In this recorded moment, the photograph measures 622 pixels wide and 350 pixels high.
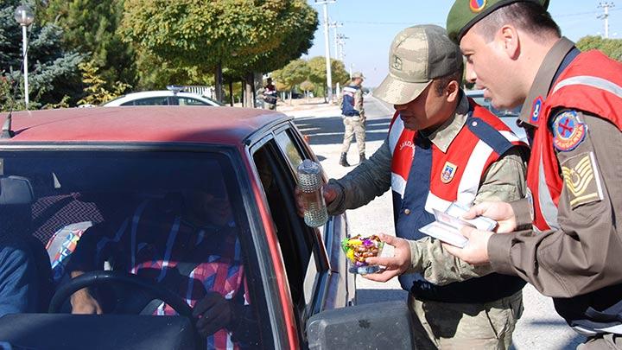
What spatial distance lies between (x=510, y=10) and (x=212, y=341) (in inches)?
46.8

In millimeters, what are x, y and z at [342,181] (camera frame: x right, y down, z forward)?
(134, 29, 2684)

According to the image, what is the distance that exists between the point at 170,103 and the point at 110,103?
2.34 metres

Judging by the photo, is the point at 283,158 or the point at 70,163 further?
the point at 283,158

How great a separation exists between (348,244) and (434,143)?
600 mm

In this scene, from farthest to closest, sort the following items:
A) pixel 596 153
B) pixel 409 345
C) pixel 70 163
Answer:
pixel 70 163 → pixel 409 345 → pixel 596 153

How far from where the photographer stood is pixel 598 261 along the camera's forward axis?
1.37 meters

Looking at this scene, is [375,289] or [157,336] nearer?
[157,336]

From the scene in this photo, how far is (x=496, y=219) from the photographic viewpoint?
6.55 feet

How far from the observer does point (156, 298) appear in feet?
5.94

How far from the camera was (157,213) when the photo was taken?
1952 millimetres

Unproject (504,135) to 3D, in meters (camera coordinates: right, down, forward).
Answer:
(0.68, -0.14, 2.21)

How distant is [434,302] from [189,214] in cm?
102

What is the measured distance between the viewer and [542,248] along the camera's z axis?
4.97 ft

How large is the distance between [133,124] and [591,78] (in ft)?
4.69

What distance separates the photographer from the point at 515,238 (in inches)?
64.1

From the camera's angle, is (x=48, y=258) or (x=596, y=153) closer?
(x=596, y=153)

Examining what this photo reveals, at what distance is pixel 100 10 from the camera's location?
19562 millimetres

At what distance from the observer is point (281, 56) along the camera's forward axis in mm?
20250

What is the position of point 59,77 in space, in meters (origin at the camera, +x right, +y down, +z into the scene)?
(-6.12, -2.37, 15.40)

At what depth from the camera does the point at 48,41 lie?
14.9 m

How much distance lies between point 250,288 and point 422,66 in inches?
40.6

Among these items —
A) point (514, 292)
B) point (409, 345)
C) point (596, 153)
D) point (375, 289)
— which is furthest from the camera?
point (375, 289)
